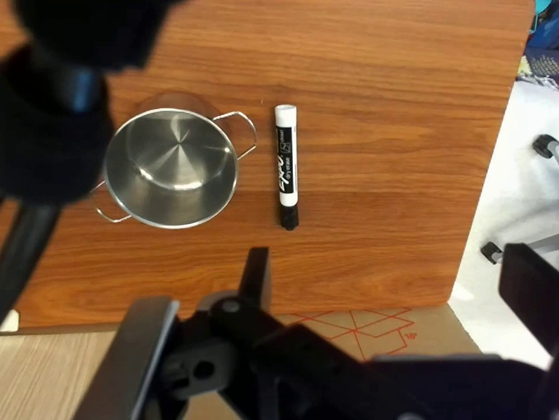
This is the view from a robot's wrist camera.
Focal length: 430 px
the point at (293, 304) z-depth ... 0.474 meters
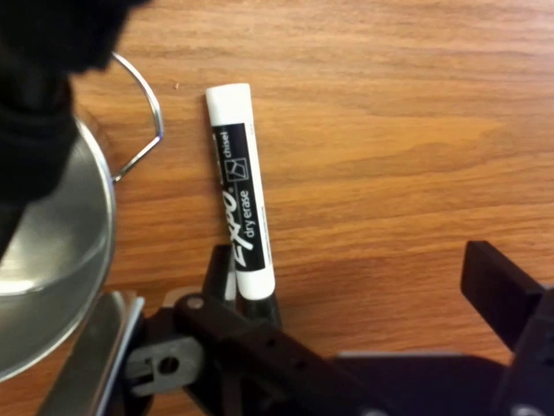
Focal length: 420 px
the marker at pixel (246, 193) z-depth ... 0.174 meters
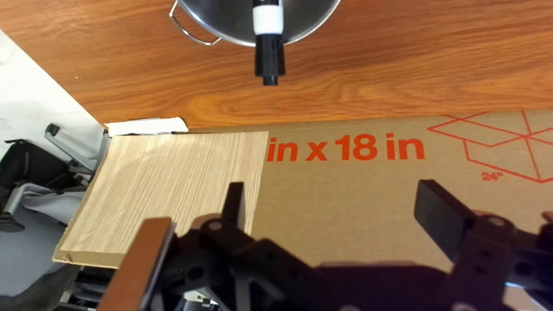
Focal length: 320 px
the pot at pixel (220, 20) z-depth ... 0.195 meters
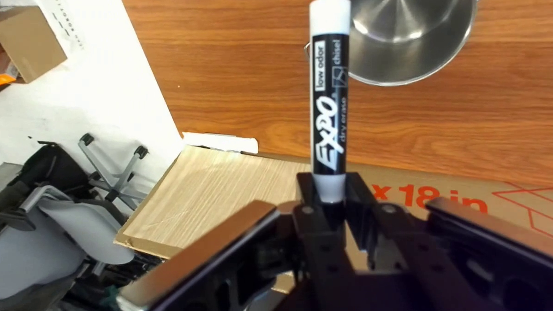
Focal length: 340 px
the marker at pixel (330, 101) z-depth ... 0.150 meters
